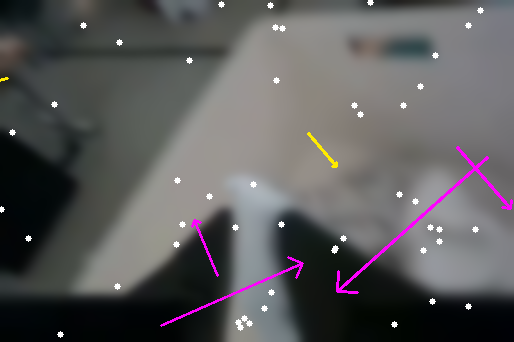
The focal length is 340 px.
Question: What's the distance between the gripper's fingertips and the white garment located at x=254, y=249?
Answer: That's about 0.8 centimetres.

